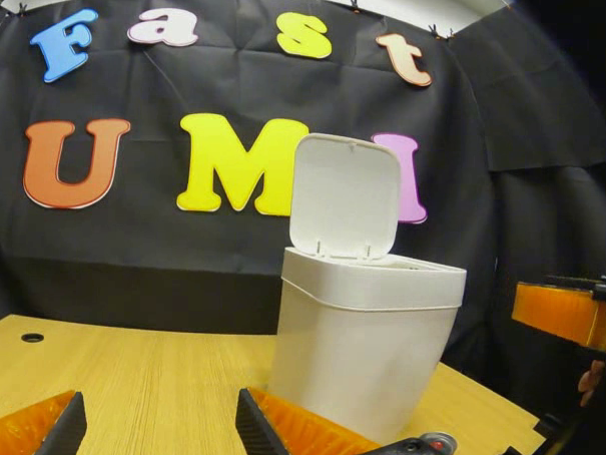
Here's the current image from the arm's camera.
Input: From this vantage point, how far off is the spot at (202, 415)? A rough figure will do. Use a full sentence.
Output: The photo places the spot at (202, 415) at a depth of 36cm.
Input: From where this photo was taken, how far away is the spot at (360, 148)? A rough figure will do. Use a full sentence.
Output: The z-distance from the camera to the spot at (360, 148) is 48cm.
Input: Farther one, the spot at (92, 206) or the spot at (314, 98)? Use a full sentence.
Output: Of the spot at (92, 206) and the spot at (314, 98), the one with the larger depth is the spot at (314, 98).
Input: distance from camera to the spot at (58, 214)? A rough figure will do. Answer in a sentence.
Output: The distance between the camera and the spot at (58, 214) comes out to 59cm.
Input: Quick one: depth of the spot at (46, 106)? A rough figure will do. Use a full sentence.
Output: In camera coordinates, the spot at (46, 106) has a depth of 60cm.
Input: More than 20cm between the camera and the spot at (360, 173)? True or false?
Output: true
